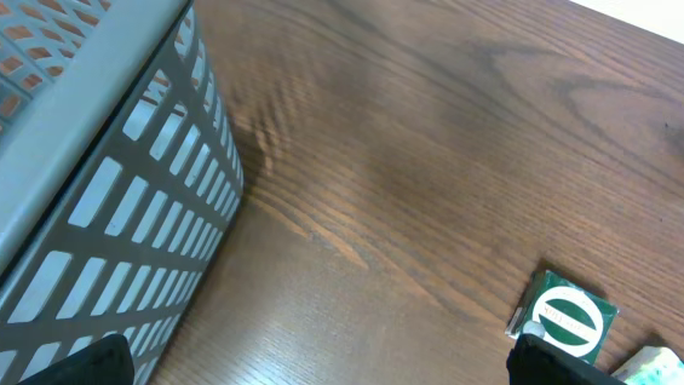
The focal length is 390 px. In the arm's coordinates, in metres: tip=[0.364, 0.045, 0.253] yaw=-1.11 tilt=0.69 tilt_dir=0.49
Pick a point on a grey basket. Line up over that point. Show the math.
Grey basket: at (70, 182)
Going straight down, the gripper lands at: (321, 326)
Gap right in the picture ≈ -0.068 m
Gap up in the picture ≈ 0.045 m
Picture right, in the arm's axes = (cos(yaw), sin(yaw)) = (cos(-1.11), sin(-1.11)) = (0.445, -0.896)
Picture up, in the arm's axes = (-sin(yaw), cos(yaw)) = (0.896, 0.445)
Move = gap right × picture right + gap up × picture up = -0.068 × (0.445, -0.896) + 0.045 × (0.896, 0.445) = (0.010, 0.081) m
Target = tip + move = (0.364, 0.045) + (0.010, 0.081) = (0.374, 0.126) m
Length of the move = √(0.010² + 0.081²) = 0.082 m
Already lined up (within 0.02 m)? 0.082 ≥ 0.02, so no
